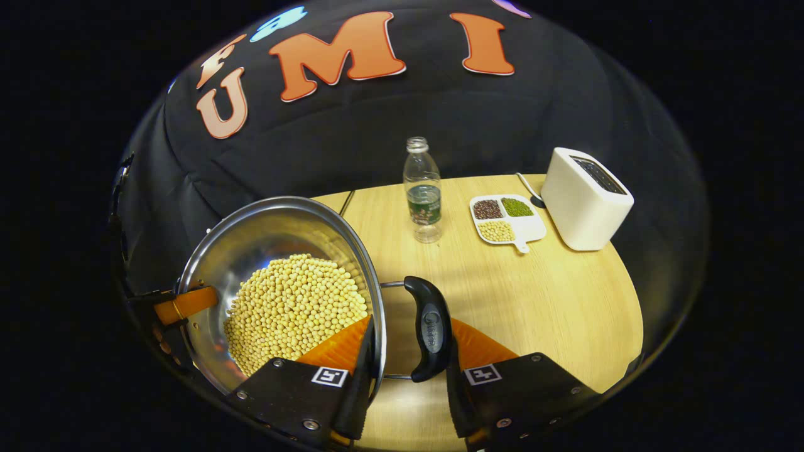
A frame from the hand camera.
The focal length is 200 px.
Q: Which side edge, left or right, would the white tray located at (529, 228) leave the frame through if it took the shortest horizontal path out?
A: right
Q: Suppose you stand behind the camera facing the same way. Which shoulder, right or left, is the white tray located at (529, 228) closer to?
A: right
